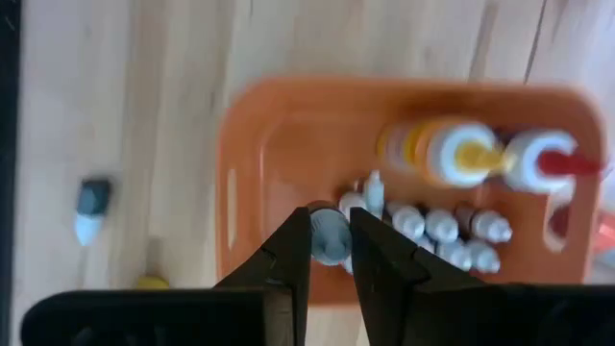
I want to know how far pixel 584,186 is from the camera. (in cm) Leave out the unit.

17.3

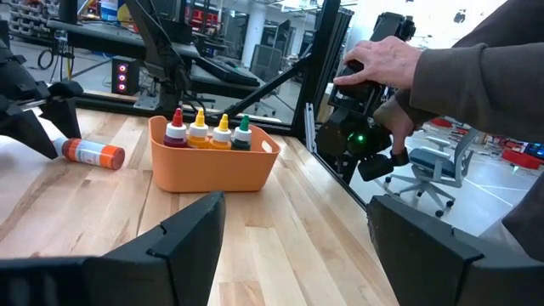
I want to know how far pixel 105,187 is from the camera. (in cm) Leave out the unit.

40.5

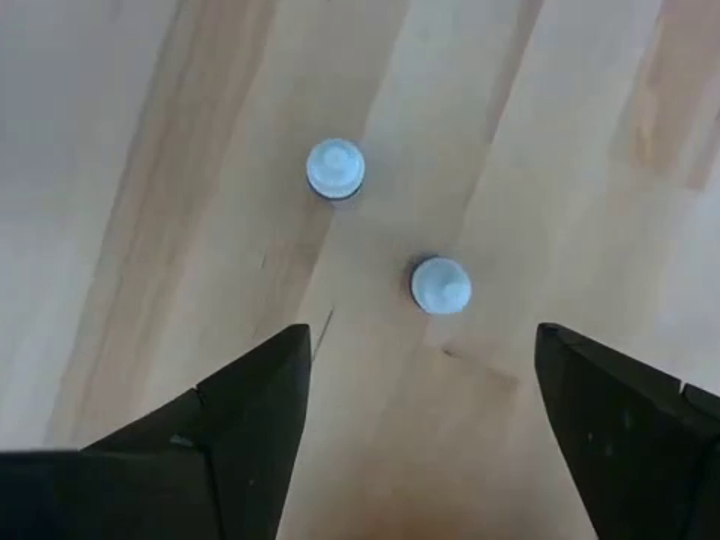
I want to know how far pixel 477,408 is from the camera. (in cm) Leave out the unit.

18.6

